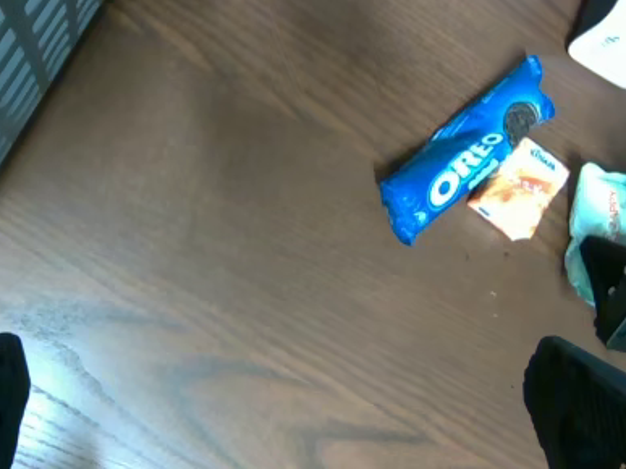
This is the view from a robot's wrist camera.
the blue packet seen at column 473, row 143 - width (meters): 0.06
